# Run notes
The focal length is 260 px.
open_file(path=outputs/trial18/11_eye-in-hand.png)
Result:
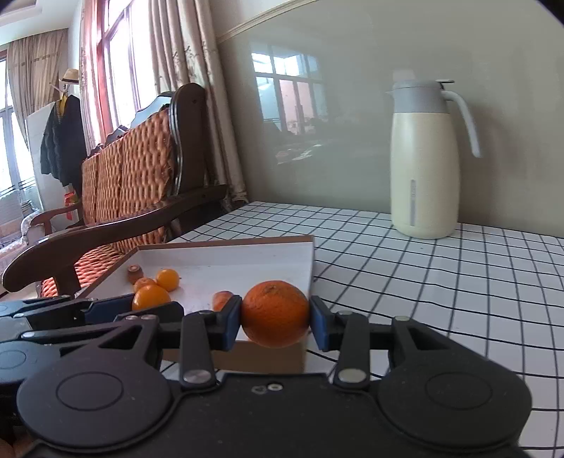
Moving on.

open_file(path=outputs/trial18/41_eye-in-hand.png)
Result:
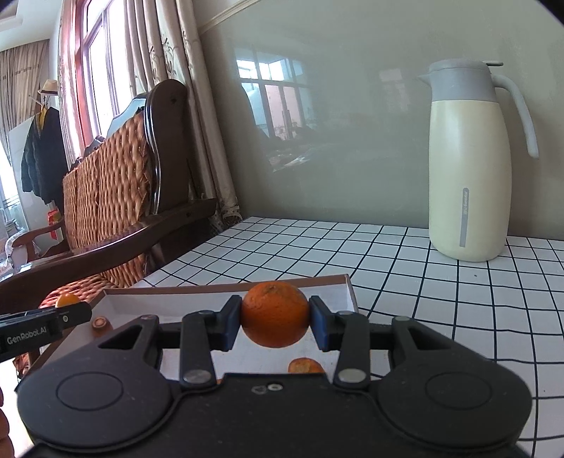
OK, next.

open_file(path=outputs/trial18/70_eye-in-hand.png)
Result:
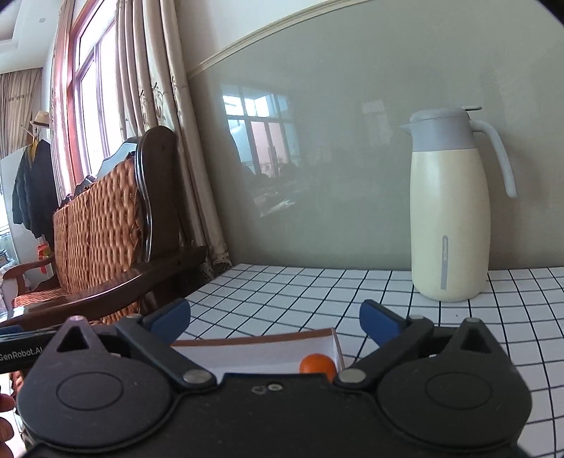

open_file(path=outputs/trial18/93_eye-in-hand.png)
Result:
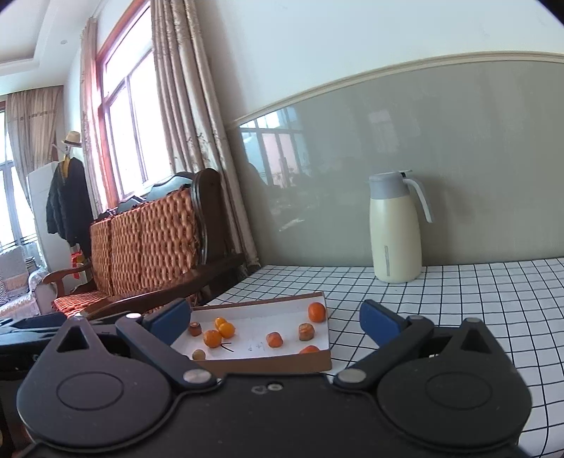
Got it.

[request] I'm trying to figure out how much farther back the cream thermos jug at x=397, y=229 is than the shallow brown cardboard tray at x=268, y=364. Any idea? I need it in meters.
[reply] Approximately 0.181 m
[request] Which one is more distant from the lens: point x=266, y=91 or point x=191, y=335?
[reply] Point x=266, y=91
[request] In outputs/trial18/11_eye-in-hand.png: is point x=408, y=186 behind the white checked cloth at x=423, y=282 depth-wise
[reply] Yep
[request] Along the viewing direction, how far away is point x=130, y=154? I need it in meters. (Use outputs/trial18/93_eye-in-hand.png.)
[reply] Approximately 1.640 m
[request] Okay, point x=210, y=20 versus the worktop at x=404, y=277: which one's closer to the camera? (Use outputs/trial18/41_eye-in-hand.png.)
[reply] The worktop at x=404, y=277
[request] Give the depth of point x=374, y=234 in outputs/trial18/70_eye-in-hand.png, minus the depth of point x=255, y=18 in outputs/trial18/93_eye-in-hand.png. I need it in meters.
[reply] -0.254 m
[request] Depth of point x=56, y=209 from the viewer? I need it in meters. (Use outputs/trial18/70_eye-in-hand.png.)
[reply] Approximately 1.375 m
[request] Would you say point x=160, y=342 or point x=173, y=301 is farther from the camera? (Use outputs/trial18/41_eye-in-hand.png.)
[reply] Point x=173, y=301
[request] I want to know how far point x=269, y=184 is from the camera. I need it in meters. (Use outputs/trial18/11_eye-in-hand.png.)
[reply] Approximately 0.763 m
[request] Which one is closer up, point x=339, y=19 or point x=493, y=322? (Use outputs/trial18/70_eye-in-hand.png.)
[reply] Point x=493, y=322
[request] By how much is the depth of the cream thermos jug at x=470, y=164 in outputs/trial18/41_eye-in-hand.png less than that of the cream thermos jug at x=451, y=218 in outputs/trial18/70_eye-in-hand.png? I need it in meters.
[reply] 0.039 m
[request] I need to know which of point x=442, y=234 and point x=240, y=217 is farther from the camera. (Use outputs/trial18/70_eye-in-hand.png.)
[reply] Point x=240, y=217
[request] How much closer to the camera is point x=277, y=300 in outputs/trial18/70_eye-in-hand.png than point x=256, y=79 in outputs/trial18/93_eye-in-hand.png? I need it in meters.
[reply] 0.385 m
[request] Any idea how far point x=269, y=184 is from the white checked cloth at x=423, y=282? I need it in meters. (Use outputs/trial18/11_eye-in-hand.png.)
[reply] Approximately 0.553 m
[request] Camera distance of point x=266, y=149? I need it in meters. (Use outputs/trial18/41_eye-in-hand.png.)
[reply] Approximately 0.587 m
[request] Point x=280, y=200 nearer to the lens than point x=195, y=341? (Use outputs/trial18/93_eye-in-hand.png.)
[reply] Nope
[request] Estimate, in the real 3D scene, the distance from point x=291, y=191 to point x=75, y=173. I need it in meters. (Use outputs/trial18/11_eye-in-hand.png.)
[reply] Approximately 2.011 m
